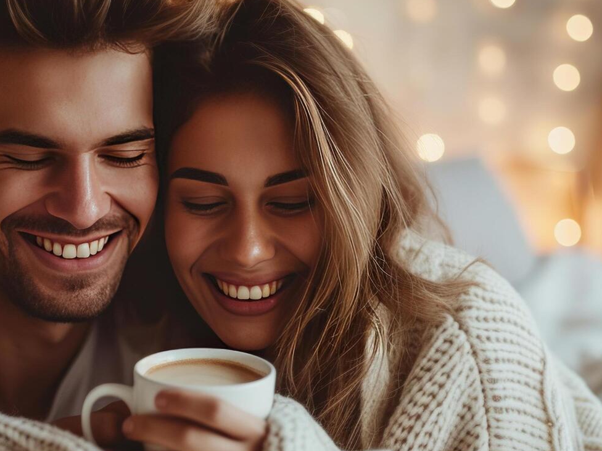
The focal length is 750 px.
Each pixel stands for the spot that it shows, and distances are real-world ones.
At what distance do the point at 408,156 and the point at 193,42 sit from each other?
39 cm

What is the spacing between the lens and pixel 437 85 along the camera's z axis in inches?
108

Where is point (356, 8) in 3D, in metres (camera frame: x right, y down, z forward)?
(0.18, -0.72, 2.53)

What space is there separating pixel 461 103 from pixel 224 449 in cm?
228

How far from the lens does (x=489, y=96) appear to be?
284 centimetres

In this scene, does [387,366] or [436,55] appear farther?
[436,55]

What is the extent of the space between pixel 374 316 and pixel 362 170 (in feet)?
0.68

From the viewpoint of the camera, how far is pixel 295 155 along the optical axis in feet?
3.47

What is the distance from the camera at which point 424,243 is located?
1160 millimetres

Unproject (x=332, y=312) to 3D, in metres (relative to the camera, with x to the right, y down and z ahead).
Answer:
(0.04, 0.12, 1.08)

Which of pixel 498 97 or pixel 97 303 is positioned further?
pixel 498 97

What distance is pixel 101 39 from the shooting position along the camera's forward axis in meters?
1.06

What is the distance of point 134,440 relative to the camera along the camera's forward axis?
778 millimetres

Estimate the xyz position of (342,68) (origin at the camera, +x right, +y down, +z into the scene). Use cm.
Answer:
(6, -23, 110)

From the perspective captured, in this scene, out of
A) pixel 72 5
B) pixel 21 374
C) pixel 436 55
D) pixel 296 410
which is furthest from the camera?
pixel 436 55

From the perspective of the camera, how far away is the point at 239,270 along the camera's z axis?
1057 millimetres

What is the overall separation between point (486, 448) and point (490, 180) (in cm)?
133

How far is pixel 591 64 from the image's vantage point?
3037 mm

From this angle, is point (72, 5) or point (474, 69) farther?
point (474, 69)

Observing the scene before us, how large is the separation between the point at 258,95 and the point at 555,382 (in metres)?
0.57

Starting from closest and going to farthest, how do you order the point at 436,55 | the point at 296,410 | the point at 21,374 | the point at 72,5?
the point at 296,410 → the point at 72,5 → the point at 21,374 → the point at 436,55

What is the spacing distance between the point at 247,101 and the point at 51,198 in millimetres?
311

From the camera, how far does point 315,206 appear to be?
3.53 ft
